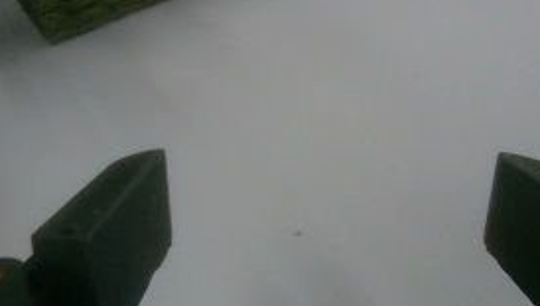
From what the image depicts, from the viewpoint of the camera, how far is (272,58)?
0.31 metres

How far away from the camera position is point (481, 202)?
0.694ft

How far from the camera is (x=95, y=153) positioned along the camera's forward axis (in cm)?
26.2

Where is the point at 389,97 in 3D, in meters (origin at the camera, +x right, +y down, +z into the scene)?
(0.077, -0.035, 0.271)

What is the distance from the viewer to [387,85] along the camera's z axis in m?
0.28

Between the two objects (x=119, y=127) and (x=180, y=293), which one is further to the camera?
(x=119, y=127)

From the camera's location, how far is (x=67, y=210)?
2.86 inches

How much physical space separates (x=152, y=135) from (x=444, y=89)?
18.8 cm

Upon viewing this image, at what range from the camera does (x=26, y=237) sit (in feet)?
0.74

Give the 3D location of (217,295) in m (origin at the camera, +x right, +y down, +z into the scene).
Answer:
(-0.023, 0.063, 0.194)

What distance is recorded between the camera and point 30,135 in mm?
279

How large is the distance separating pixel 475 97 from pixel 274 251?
0.16 metres

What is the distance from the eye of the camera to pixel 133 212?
0.08 m

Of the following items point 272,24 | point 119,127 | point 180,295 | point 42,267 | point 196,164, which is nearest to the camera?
point 42,267

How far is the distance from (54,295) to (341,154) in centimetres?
19.1

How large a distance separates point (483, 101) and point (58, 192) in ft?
0.85

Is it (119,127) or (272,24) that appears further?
(272,24)

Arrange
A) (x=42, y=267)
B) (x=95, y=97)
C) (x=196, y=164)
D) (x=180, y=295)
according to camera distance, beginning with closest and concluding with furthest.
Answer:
(x=42, y=267) → (x=180, y=295) → (x=196, y=164) → (x=95, y=97)

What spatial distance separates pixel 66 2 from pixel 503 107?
324mm

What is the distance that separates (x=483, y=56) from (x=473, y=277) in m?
0.17

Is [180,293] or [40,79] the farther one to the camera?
[40,79]

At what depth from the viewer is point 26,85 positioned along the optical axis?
314mm

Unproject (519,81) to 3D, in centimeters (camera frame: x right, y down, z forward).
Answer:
(16.2, -4.6, 27.0)
